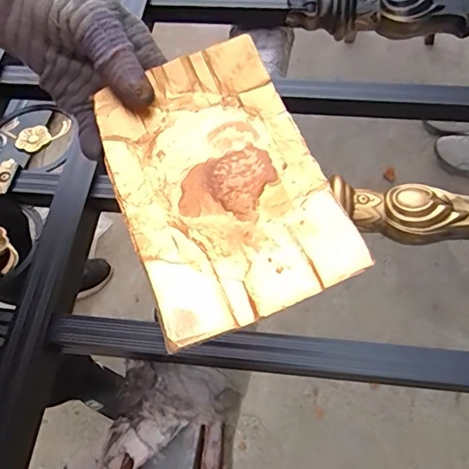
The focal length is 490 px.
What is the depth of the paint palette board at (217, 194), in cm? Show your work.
Endpoints: (165, 62), (271, 315)
Real size: about 15.4 cm
Size in the image = sqrt((271 - 165)^2 + (315 - 62)^2) = 274 px
Depth = focal length * real size / size in the image = 490 * 15.4 / 274 = 27.5 cm
